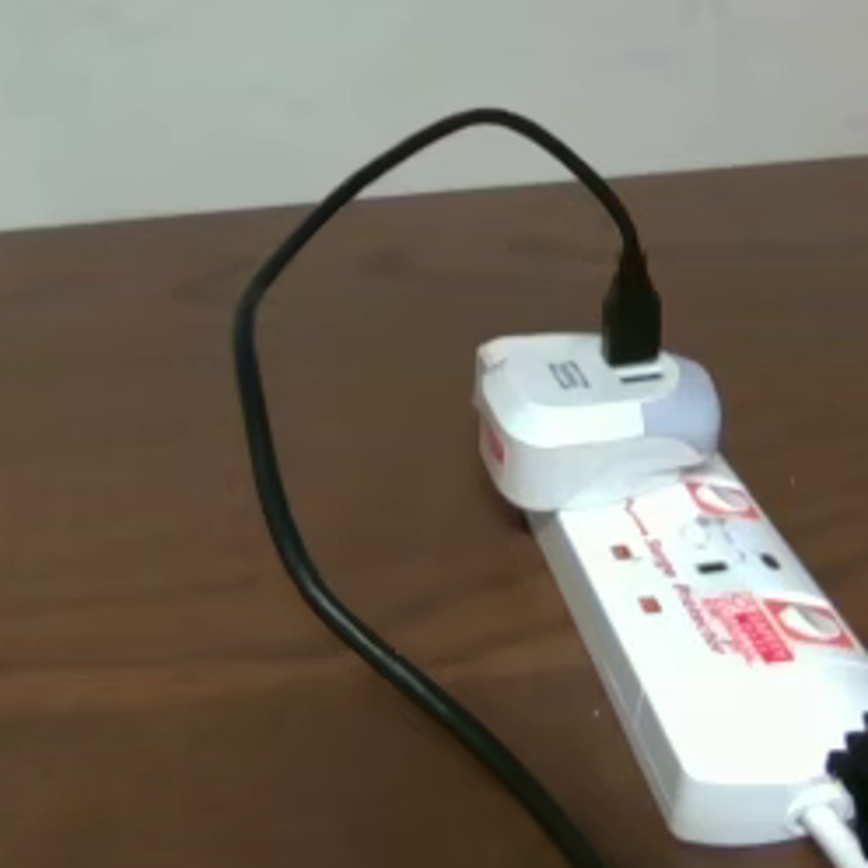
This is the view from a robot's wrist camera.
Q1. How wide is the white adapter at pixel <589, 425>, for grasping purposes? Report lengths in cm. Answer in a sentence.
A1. The width across the white adapter at pixel <589, 425> works out to 5.1 centimeters.

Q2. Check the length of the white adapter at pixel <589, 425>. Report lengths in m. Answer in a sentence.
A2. From one end to the other, the white adapter at pixel <589, 425> is roughly 0.071 meters.

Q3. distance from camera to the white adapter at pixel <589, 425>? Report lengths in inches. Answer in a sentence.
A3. Relative to the camera, the white adapter at pixel <589, 425> sits at a depth of 13.2 inches.

